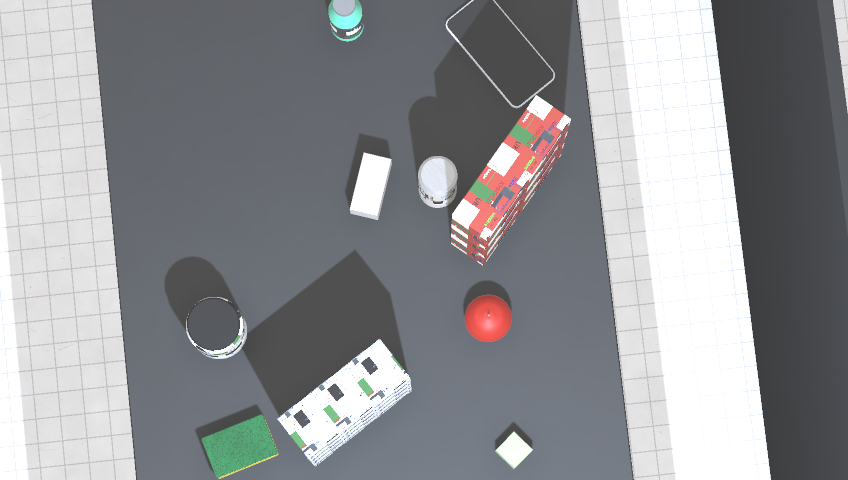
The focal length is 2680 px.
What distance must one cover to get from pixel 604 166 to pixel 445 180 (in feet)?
2.808

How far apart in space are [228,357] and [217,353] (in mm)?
84

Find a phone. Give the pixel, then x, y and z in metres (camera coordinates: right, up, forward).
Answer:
(500, 51), at (0.107, 0.265, 3.766)

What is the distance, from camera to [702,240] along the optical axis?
4.409 metres

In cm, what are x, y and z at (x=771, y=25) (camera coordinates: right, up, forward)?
(49.4, 30.5, 381.4)

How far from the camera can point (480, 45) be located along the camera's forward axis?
3.767m

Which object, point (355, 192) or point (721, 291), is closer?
point (355, 192)

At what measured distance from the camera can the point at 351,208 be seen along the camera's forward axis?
3699mm

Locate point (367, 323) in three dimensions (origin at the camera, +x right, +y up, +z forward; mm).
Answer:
(-78, -116, 3724)

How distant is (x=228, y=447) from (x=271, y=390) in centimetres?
10.4

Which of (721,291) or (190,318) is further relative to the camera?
(721,291)

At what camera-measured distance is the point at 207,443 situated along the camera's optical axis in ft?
12.033

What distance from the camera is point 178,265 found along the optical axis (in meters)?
3.736

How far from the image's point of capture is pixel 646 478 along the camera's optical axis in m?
4.357

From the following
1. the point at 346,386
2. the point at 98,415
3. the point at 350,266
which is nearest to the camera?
the point at 346,386

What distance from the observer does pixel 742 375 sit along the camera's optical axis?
4.379 meters

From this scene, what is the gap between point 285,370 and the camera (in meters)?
3.715

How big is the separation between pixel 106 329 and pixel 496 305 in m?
0.954

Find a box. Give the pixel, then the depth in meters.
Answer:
(346, 402), 3.480 meters
